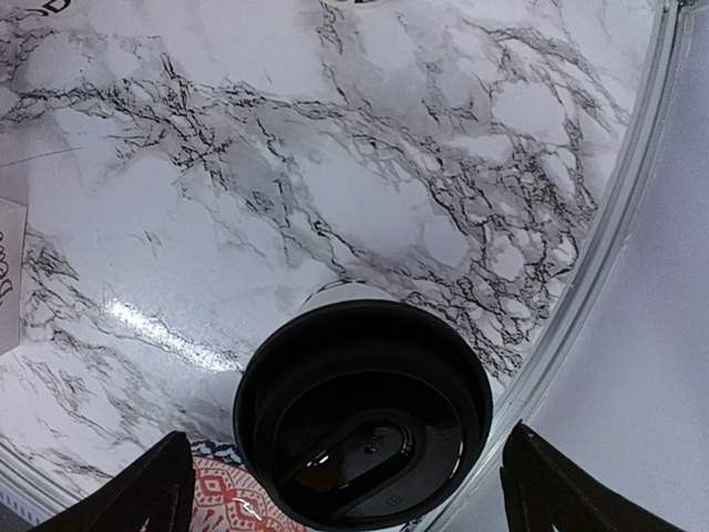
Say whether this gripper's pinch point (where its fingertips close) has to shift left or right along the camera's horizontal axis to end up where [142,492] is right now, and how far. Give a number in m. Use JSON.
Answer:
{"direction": "left", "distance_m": 0.045}

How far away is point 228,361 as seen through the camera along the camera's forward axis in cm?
22.7

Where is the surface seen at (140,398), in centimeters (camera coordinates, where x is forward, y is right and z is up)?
(23.0, -14.4, -9.4)

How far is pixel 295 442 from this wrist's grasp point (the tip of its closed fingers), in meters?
0.021

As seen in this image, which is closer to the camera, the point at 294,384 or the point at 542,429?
the point at 294,384

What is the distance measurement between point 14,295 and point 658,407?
0.460 meters

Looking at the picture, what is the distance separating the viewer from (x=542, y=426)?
0.266 m

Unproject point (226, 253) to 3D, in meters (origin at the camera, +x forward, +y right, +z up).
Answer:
(0.217, -0.070, 0.006)

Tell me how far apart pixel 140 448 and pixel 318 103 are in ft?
0.891

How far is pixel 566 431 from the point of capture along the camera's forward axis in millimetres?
241

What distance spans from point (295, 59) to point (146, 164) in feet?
0.357

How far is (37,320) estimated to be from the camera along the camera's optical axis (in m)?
0.218

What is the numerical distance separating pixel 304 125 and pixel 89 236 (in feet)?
0.512

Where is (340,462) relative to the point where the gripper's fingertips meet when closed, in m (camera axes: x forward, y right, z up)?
(0.014, -0.003, -0.010)

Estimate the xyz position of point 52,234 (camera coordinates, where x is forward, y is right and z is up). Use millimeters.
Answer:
(209, -201, 20)

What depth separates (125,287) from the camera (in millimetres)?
217

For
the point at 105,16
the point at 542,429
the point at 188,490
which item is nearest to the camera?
the point at 188,490

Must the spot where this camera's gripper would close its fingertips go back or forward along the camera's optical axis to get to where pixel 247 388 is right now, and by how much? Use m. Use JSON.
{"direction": "forward", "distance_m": 0.020}

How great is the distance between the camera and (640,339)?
21.4cm

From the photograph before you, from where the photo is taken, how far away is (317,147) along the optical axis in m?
0.209

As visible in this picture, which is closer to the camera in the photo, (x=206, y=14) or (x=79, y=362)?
(x=206, y=14)

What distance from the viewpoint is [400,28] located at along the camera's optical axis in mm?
199

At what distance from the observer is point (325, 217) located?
0.216 metres

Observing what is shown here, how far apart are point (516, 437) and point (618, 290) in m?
0.230

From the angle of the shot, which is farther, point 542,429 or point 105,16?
point 542,429

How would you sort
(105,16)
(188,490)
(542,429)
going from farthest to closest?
(542,429), (105,16), (188,490)

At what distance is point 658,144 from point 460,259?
214mm
